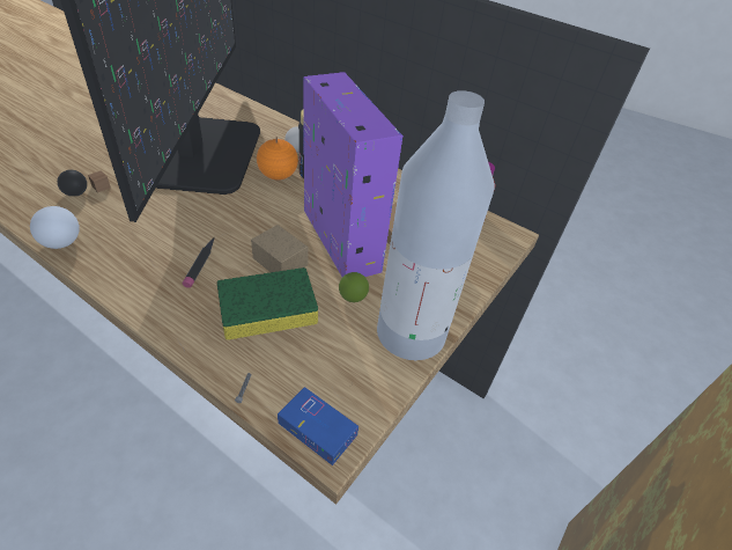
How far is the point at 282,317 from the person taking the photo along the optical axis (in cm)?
61.0

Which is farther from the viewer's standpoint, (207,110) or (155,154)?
(207,110)

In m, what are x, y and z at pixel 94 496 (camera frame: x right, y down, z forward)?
(-0.618, 0.502, 1.149)

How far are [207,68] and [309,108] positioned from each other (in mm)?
309

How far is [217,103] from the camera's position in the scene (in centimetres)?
101.3

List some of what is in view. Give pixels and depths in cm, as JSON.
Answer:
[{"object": "ball", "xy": [354, 287], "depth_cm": 64.2}, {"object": "bottle", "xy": [435, 232], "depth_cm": 47.1}, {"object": "box", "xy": [348, 171], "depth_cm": 58.2}]

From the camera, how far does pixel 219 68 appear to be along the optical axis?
36.29 inches

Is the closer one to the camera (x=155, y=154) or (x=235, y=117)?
(x=155, y=154)

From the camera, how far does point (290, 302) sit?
61.9 cm

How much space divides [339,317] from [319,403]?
5.51 inches

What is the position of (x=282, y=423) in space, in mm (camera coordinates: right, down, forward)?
(-87, 155, 530)

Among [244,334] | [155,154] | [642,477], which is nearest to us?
[244,334]

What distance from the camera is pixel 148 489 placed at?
3.840ft

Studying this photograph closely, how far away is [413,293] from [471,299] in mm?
185

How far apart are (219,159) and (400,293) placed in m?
0.477

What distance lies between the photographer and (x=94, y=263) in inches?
26.75

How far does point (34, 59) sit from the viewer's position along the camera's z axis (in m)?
1.079

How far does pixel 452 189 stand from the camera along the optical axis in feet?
1.456
